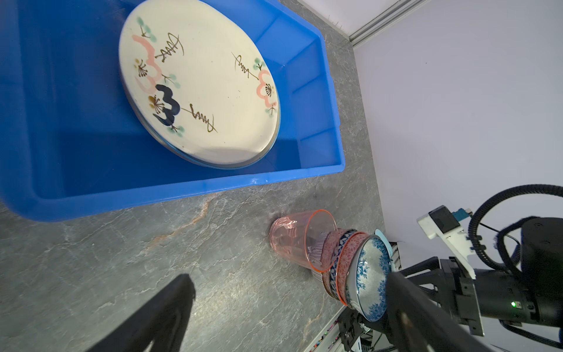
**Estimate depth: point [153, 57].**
~21.9 cm

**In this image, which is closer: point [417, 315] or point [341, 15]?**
Point [417, 315]

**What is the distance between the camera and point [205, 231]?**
~26.9 cm

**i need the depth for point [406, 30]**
~62.1 cm

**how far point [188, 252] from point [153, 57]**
~21.8 cm

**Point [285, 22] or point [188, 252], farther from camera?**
Point [285, 22]

